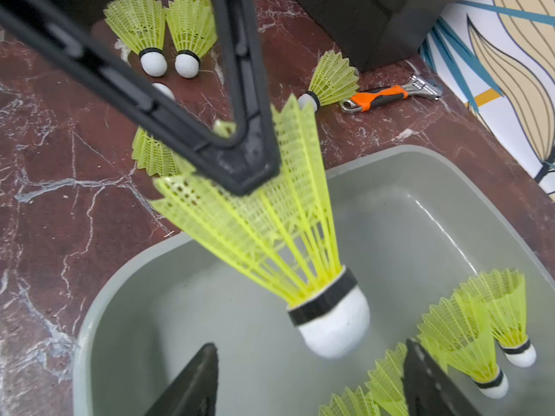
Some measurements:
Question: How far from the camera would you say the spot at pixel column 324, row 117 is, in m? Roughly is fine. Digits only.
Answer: 0.38

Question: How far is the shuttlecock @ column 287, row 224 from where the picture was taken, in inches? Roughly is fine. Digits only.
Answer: 4

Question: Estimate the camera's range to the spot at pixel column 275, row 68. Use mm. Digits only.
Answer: 402

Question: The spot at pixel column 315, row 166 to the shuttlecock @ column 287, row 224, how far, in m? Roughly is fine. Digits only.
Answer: 0.02

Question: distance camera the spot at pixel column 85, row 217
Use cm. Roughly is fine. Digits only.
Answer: 27

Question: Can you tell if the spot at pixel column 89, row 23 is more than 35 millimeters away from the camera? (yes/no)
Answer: Yes.

